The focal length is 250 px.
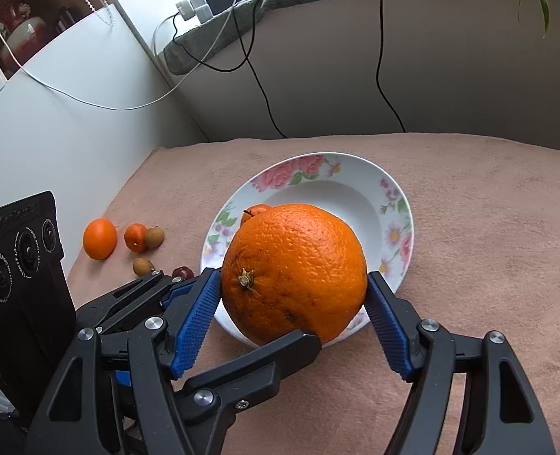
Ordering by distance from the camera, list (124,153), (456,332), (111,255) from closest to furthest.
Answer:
(456,332) → (111,255) → (124,153)

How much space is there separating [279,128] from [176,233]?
0.310m

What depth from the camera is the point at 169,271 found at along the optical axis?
278mm

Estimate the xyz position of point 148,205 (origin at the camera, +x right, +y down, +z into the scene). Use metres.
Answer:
(-0.226, -0.035, 0.390)

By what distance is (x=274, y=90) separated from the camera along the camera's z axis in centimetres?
41.0

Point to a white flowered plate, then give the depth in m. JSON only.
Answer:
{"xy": [393, 205], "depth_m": 0.174}

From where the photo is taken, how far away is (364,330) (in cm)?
15.9

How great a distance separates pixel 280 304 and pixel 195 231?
230mm

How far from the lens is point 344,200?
21.5 cm

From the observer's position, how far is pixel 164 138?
1.786 ft

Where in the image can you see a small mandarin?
[257,211]

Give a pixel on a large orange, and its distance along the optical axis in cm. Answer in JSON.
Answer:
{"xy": [300, 253], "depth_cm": 9.6}

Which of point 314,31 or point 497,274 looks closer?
point 497,274

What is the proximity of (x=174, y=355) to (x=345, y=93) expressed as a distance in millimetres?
415

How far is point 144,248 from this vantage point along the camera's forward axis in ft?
1.050

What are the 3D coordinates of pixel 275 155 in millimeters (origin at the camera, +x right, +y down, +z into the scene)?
(-6, -92, 313)

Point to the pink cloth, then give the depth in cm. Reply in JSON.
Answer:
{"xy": [491, 278], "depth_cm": 13.3}

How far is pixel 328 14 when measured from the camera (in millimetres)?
253

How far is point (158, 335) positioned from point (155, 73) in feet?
2.067

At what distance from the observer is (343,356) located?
0.155 meters

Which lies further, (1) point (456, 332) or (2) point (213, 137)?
(2) point (213, 137)
